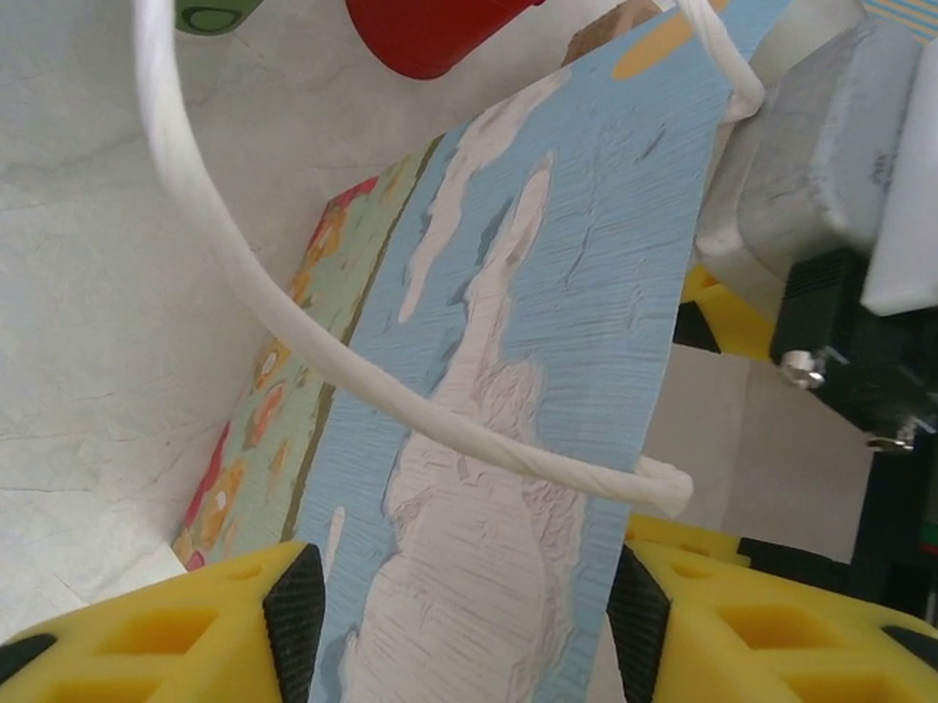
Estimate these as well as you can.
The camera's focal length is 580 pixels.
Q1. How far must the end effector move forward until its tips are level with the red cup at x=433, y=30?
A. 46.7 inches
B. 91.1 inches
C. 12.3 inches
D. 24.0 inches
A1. C. 12.3 inches

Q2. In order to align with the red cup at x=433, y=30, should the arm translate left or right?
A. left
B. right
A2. A. left

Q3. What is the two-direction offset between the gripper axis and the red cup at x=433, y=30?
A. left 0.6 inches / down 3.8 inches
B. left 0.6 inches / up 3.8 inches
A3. B. left 0.6 inches / up 3.8 inches

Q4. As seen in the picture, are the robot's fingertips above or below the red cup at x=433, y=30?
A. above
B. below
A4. B. below

